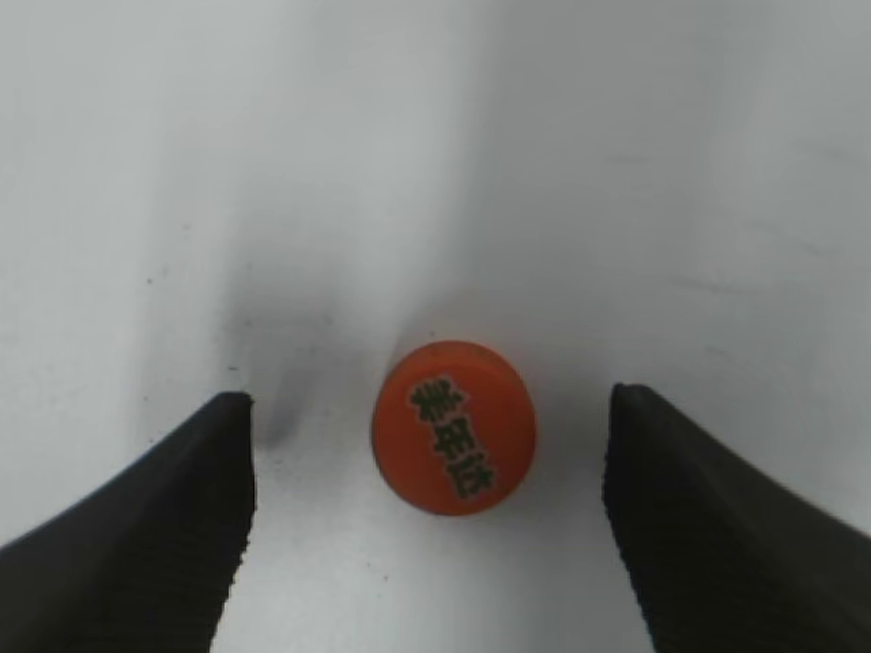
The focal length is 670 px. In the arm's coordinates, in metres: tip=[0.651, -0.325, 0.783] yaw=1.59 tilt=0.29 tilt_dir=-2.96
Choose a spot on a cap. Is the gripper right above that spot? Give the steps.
Cap: at (456, 426)
Going straight down, the gripper lands at: (432, 442)
Offset right in the image ≈ 0.004 m
Offset up in the image ≈ 0.006 m
Image right, in the arm's axes = (cos(yaw), sin(yaw)) = (cos(1.59), sin(1.59)) = (-0.019, 1.000)
Image up, in the arm's axes = (-sin(yaw), cos(yaw)) = (-1.000, -0.019)
Move = offset right · image right + offset up · image up = 0.004 · (-0.019, 1.000) + 0.006 · (-1.000, -0.019) = (-0.006, 0.004) m
New position = tip + move = (0.651, -0.325) + (-0.006, 0.004) = (0.645, -0.321) m
Distance to move = √((-0.006)² + 0.004²) = 0.007 m
Lined up (within 0.02 m)? 0.007 < 0.02, so yes
